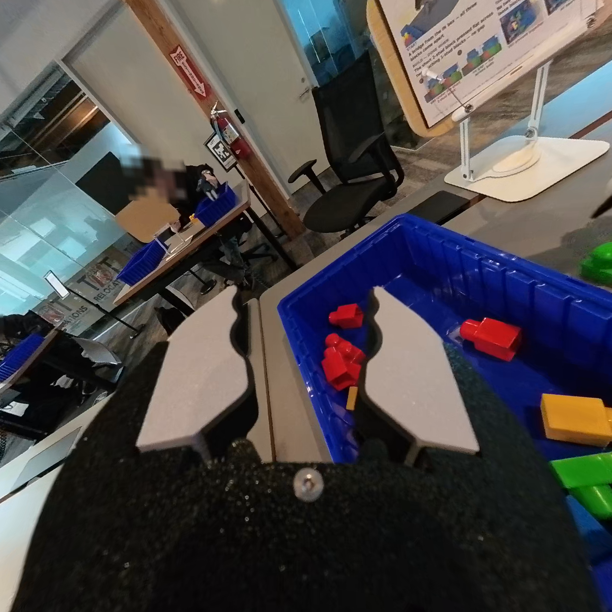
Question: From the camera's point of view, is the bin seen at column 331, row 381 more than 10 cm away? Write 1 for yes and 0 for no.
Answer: 1

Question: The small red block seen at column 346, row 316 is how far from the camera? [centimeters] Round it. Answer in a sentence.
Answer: The estimated depth of the small red block seen at column 346, row 316 from the camera is 45 cm.

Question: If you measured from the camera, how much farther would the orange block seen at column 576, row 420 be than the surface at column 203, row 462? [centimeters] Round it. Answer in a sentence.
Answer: In this image, the orange block seen at column 576, row 420 is behind the surface at column 203, row 462 by roughly 15 cm.

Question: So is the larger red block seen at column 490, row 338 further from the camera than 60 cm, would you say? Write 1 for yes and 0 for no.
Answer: 0

